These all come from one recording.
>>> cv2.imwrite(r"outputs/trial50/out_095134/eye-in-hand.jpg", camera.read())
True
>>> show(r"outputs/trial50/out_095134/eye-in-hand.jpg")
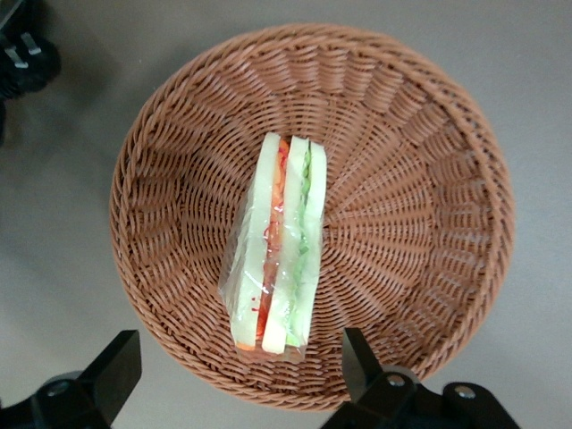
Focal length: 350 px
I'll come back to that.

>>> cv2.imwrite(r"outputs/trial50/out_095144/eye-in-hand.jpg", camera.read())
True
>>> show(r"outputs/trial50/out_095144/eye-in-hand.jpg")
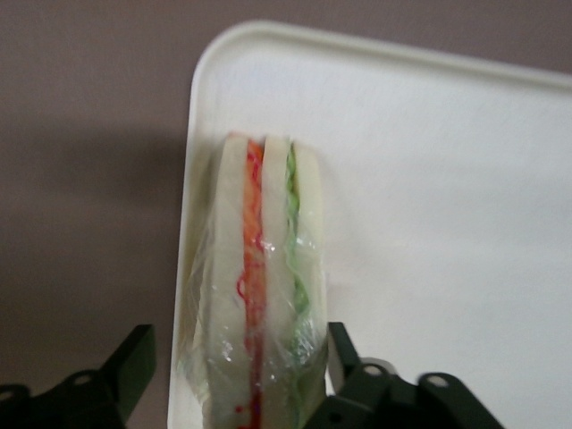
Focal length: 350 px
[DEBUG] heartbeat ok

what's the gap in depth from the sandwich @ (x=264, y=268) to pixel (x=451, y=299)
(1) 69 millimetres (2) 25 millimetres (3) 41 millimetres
(1) 69 millimetres
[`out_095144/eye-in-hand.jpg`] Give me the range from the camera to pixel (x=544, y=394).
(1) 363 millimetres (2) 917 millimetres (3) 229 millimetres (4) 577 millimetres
(3) 229 millimetres
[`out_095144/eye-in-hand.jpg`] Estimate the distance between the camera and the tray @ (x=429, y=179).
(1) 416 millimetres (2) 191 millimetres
(2) 191 millimetres
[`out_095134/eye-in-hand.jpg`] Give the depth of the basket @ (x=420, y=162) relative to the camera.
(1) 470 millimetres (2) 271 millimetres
(2) 271 millimetres
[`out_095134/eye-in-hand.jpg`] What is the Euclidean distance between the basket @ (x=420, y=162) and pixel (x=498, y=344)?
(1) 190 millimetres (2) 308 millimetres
(1) 190 millimetres
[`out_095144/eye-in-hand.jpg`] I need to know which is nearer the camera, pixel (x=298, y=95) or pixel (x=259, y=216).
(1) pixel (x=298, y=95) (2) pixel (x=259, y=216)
(2) pixel (x=259, y=216)
